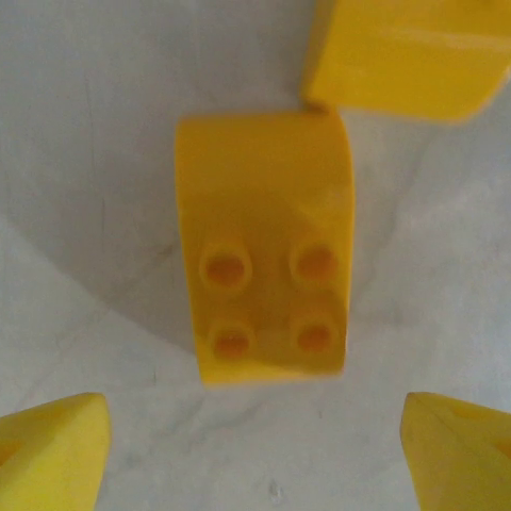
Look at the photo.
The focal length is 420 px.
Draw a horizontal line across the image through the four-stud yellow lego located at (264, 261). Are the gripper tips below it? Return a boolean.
True
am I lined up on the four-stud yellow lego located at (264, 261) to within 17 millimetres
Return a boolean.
False
